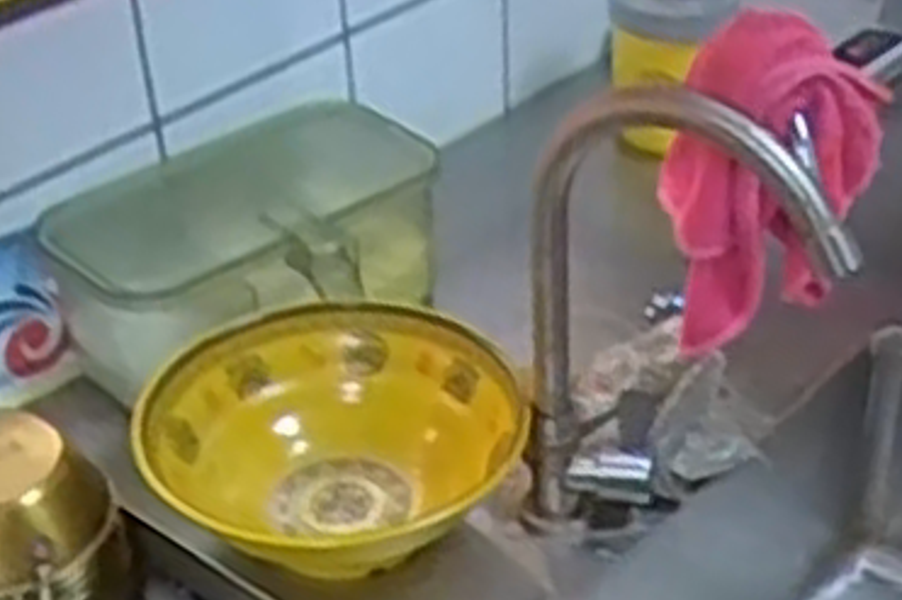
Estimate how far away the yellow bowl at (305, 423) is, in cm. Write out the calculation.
Opposite edges: (128, 440), (527, 440)
Real span ≈ 20.3 cm
Span in the image = 527 − 128 = 399 px
Focal length ≈ 1620 px
Distance = focal length × real span / span in the image = 1620 × 20.3 / 399 = 82.4 cm
